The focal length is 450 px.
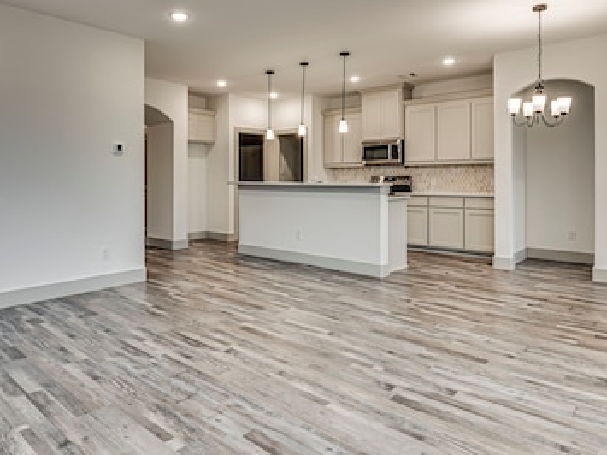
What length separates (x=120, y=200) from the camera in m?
4.78

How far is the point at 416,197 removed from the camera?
23.9ft

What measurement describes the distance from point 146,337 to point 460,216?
5085 millimetres

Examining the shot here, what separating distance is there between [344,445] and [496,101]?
16.3 ft

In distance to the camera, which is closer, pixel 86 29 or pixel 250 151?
pixel 86 29

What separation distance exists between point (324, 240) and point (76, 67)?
139 inches

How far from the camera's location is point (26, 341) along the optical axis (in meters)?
3.16

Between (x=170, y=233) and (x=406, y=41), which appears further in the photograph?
(x=170, y=233)

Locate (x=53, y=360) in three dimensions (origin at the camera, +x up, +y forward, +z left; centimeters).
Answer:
(-84, 285, 161)

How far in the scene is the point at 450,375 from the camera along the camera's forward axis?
2816mm

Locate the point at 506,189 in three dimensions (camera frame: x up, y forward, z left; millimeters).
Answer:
(514, 5759, -2515)

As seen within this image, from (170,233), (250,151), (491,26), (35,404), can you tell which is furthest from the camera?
(250,151)

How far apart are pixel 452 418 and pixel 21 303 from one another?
147 inches

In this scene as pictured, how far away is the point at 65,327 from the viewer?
3465 millimetres

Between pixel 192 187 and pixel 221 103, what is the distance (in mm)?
1656

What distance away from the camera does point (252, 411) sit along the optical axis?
2.33 metres

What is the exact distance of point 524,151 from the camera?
6.44 m

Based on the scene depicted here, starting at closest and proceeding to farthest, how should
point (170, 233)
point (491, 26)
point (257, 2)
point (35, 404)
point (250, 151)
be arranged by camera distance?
point (35, 404) < point (257, 2) < point (491, 26) < point (170, 233) < point (250, 151)

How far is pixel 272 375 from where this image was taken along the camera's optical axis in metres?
2.74

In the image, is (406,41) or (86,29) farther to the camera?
(406,41)

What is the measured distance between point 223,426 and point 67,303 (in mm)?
2673

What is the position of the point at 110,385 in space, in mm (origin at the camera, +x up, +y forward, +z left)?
(-878, 2541, 1098)

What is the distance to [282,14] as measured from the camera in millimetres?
4109
